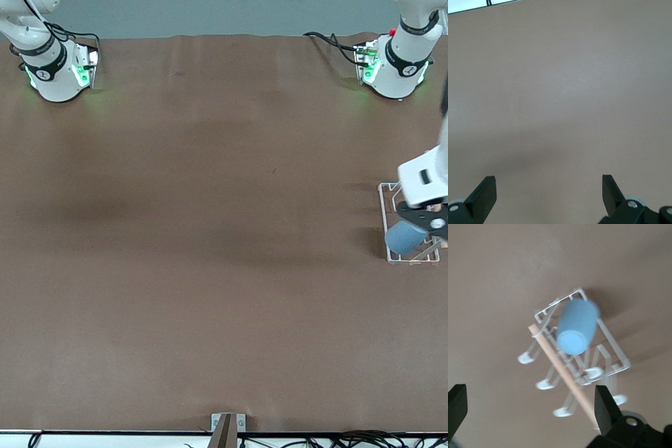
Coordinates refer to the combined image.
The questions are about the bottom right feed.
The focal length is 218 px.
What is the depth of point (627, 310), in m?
0.482
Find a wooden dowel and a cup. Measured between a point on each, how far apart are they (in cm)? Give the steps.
Wooden dowel: at (565, 374), depth ≈ 37.9 cm
Cup: at (576, 325), depth ≈ 36.7 cm
Offset in the image plane ≈ 8.8 cm
Depth offset = 37.9 − 36.7 = 1.2 cm
Straight-line distance = √(offset in the image plane² + depth offset²) = √(8.8² + 1.2²) = 8.9 cm
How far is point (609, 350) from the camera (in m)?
0.530
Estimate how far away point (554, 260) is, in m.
0.486
